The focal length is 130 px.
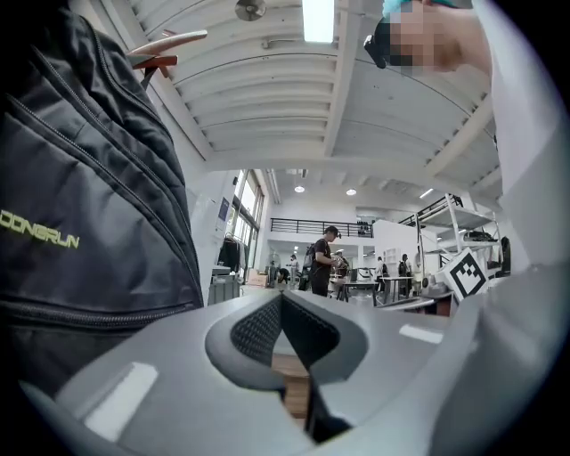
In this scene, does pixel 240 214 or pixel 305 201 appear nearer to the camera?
pixel 240 214

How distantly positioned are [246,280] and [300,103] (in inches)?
228.49

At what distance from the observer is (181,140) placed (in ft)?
4.504

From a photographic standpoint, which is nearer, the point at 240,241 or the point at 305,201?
the point at 240,241

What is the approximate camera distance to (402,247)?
5467 mm

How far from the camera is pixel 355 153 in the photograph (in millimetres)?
1790

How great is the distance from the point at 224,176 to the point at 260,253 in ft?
13.646

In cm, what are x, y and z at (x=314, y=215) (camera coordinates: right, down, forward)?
(170.9, -59.1, 720.0)

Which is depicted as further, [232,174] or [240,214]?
[240,214]

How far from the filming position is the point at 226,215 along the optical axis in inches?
115.14

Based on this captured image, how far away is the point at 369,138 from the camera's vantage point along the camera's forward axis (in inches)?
59.68

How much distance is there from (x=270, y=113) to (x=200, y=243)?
1.880 meters

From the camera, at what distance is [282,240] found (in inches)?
280.01

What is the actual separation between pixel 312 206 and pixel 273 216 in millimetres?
2203

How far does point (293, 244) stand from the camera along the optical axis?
278.92 inches

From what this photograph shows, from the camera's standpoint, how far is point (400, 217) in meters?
6.746

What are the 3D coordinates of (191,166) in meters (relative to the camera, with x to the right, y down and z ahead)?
(-1.375, -0.901, 1.695)
